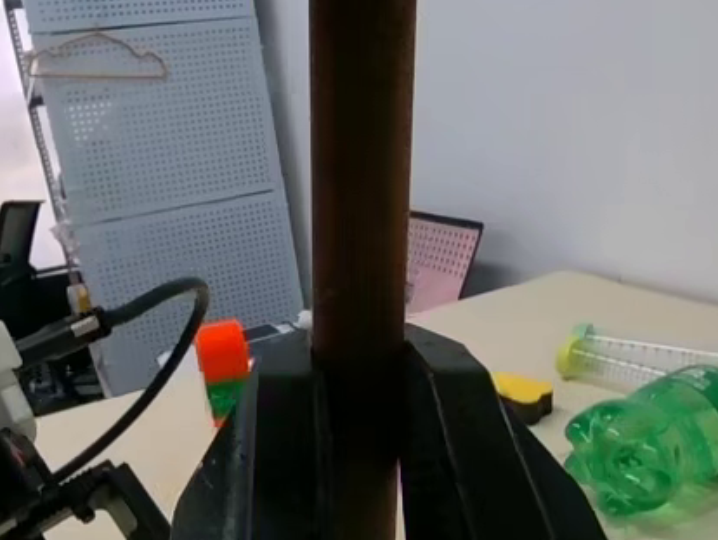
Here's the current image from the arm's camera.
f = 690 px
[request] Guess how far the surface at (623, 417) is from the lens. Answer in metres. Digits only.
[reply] 0.375
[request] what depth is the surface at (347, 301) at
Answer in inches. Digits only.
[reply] 3.3
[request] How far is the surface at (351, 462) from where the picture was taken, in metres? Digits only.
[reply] 0.087
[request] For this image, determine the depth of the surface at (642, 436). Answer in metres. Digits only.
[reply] 0.363
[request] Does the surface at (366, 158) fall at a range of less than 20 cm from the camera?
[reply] Yes
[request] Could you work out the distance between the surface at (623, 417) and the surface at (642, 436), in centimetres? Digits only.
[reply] 1.5
